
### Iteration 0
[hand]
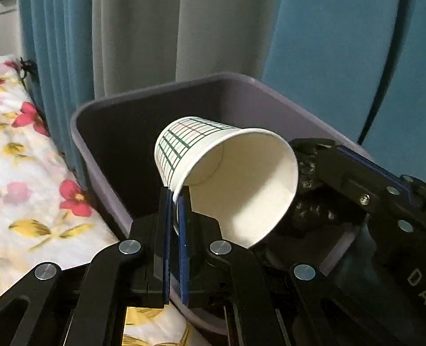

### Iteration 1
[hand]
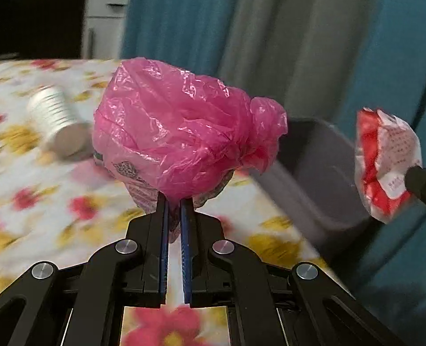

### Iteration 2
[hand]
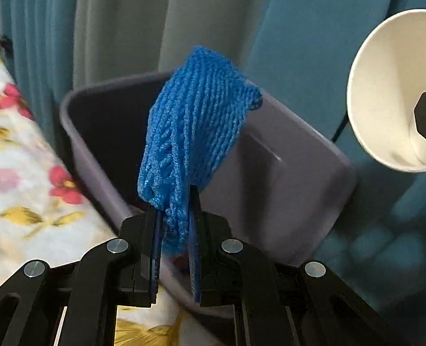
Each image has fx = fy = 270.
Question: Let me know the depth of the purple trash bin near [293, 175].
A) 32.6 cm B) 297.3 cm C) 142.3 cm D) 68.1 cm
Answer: A

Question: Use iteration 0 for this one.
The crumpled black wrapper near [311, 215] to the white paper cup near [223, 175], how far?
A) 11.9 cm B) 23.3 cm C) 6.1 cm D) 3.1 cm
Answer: C

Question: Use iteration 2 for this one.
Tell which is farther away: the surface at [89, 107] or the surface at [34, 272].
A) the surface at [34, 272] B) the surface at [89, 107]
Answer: B

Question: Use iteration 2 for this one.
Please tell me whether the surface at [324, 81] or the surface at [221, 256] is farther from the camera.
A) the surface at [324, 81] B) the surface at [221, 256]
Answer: A

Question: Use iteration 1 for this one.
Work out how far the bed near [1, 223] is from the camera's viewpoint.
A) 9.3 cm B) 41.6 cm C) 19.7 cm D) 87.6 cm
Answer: C

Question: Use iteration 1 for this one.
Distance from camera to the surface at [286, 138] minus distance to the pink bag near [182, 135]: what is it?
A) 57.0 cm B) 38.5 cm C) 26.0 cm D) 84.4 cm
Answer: B

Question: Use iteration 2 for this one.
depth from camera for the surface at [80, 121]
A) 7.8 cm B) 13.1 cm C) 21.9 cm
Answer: C

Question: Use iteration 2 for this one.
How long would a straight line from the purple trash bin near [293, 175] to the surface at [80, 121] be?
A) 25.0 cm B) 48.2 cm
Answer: A

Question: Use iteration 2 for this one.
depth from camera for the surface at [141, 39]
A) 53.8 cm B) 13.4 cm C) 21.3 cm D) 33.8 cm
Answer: D

